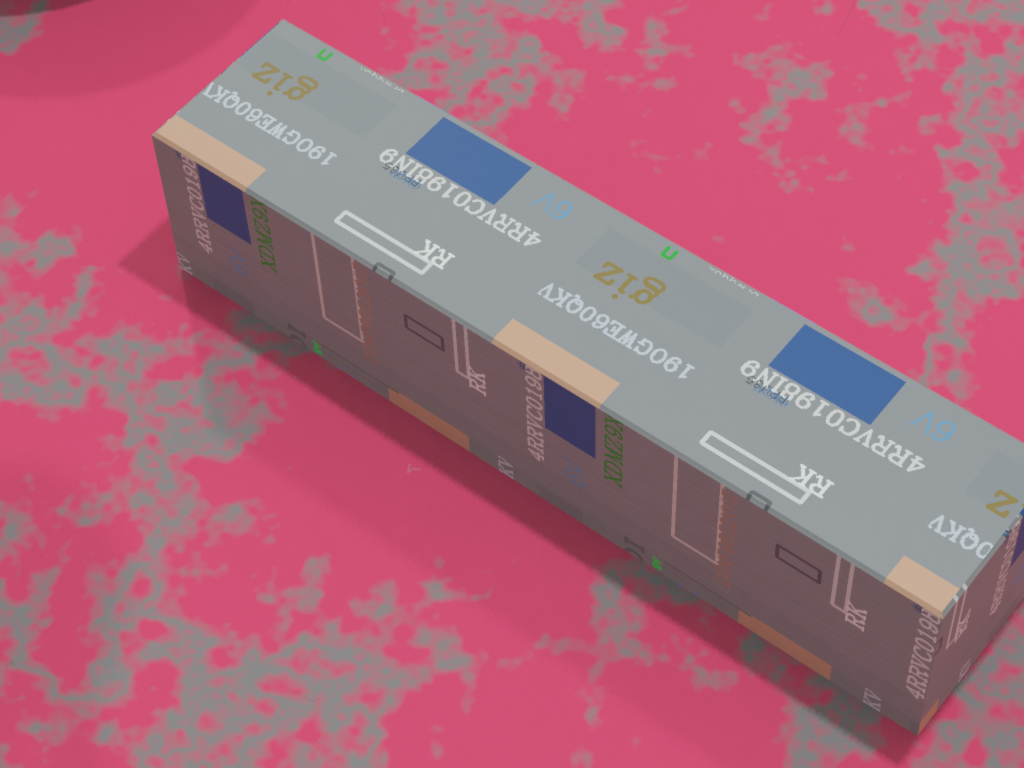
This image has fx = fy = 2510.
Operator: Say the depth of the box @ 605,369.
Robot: 496 millimetres
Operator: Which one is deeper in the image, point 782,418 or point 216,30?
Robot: point 216,30
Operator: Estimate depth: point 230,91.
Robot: 543 millimetres
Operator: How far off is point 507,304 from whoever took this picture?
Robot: 507 millimetres
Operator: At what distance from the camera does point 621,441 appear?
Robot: 495 millimetres
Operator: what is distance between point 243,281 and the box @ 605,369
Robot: 101 millimetres
